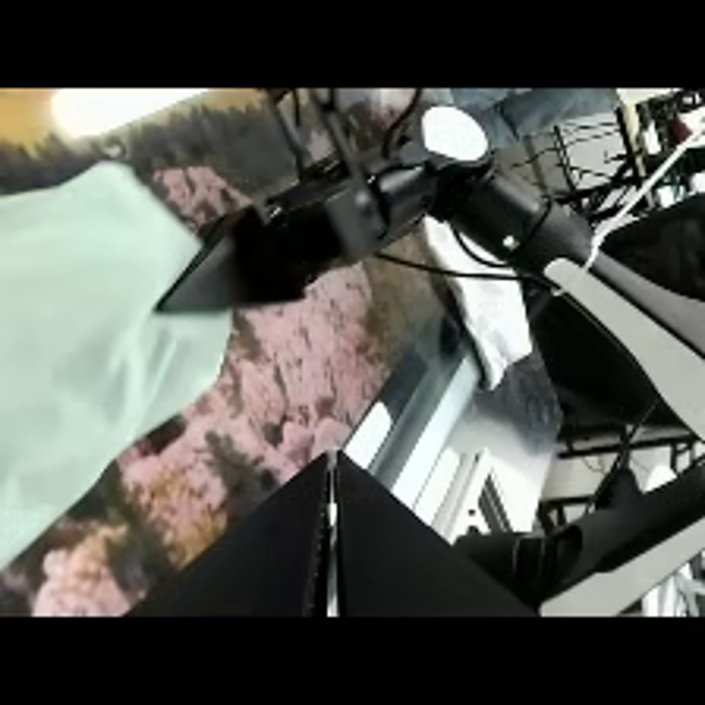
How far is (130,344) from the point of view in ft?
1.625

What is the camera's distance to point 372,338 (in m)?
0.772

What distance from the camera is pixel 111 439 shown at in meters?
0.470

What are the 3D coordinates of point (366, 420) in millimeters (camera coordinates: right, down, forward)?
(37, 54, 731)

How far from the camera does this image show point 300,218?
511 millimetres

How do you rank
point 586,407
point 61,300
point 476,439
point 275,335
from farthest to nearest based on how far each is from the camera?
point 586,407
point 476,439
point 275,335
point 61,300

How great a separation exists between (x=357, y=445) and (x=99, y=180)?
338mm

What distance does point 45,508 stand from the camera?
42.3 centimetres

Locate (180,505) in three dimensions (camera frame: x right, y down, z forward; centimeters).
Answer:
(-9.9, 9.5, 50.9)

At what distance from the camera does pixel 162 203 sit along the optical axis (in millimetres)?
553

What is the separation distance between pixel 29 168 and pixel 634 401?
152.6 cm

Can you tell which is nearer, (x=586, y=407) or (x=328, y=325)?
(x=328, y=325)

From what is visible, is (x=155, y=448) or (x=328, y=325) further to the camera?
(x=328, y=325)

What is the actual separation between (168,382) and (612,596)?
0.426 metres

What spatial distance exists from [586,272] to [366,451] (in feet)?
0.901

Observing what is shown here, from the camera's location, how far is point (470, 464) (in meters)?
0.899

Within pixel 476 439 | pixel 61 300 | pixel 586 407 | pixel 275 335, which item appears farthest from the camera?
pixel 586 407

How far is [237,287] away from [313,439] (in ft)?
0.548

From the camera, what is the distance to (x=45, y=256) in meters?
0.451

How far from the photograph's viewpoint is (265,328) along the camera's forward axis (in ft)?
2.050

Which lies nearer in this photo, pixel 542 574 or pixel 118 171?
pixel 118 171

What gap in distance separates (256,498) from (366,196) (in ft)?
0.788

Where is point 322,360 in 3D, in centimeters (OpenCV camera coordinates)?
(-0.5, -0.4, 68.7)
